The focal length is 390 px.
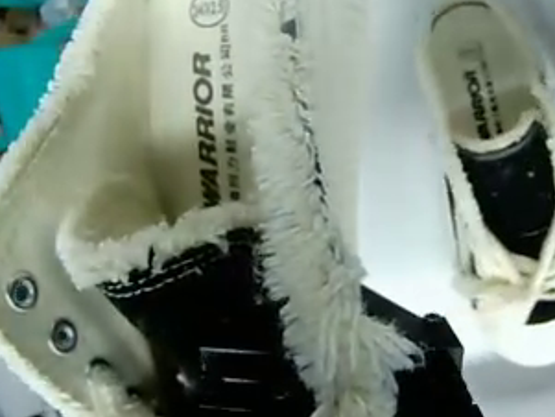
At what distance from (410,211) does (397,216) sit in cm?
1.1

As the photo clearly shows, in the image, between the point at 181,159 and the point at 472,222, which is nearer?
the point at 181,159

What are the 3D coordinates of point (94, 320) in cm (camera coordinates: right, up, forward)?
(-4.6, -2.9, 8.7)

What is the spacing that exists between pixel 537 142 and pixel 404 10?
0.16 m

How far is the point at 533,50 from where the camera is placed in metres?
0.17

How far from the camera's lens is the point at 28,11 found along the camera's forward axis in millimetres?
1720

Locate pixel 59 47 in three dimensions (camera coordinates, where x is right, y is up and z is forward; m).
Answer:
(-0.903, 0.598, 1.301)

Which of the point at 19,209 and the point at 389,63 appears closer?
the point at 19,209

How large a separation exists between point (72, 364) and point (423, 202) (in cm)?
25.8

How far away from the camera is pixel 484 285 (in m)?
0.20

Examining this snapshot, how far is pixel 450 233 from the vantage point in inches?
10.68

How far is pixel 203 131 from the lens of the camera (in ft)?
0.32

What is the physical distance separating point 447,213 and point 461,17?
14.2 cm

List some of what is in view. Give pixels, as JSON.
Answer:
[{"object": "shoe", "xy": [188, 207]}]

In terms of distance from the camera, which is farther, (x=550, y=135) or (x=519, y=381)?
(x=519, y=381)

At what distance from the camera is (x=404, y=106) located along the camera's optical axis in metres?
0.28

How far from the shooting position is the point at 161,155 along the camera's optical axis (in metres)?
0.10

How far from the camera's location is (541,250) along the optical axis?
0.18 m
